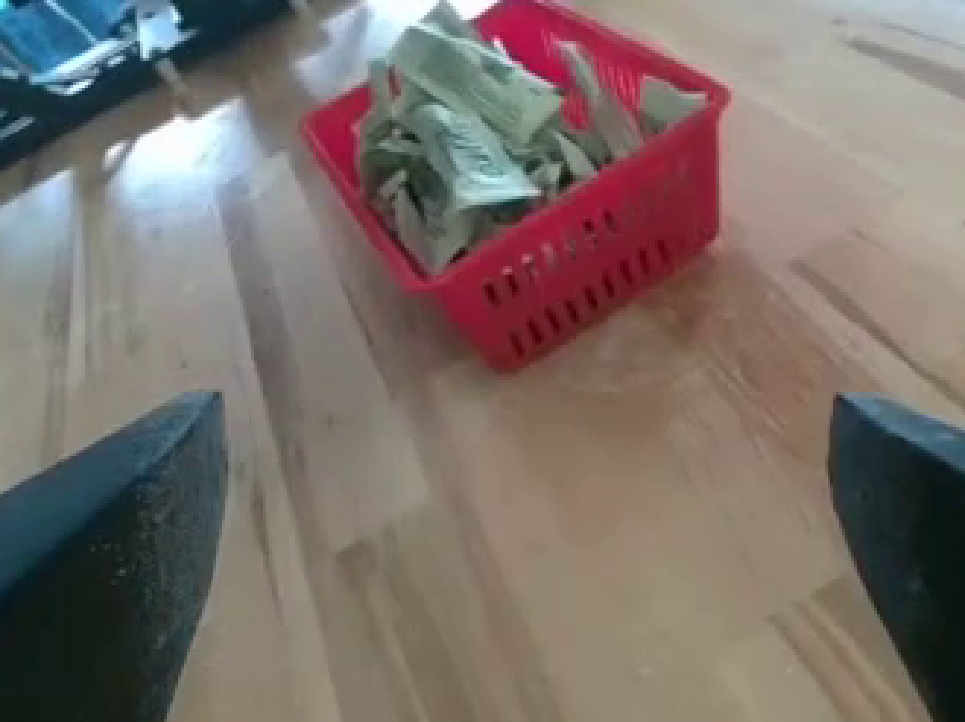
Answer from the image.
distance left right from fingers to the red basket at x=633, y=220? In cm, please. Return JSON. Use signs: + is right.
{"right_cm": 4.5}
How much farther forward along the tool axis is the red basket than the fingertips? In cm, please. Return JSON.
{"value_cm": 18.3}
